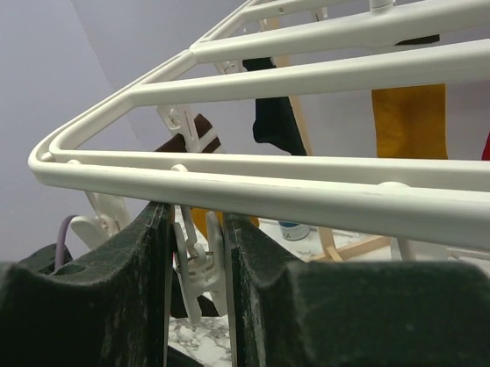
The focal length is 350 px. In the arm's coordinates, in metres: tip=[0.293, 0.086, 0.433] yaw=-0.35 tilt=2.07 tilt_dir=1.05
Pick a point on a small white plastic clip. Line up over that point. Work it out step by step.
Small white plastic clip: at (200, 268)
Where the gripper would land: (198, 203)
Offset right in the image ≈ -0.008 m
Offset up in the image ≈ -0.007 m
Image right, in the arm's axes = (cos(yaw), sin(yaw)) = (cos(-0.35), sin(-0.35)) = (0.939, -0.343)
Image up, in the arm's axes = (-sin(yaw), cos(yaw)) = (0.343, 0.939)
Move = offset right · image right + offset up · image up = -0.008 · (0.939, -0.343) + (-0.007) · (0.343, 0.939) = (-0.010, -0.004) m
Goal = tip + move = (0.293, 0.086) + (-0.010, -0.004) = (0.283, 0.082) m
Distance to move = √((-0.010)² + (-0.004)²) = 0.011 m
Already lined up (within 0.02 m)? 0.011 < 0.02, so yes
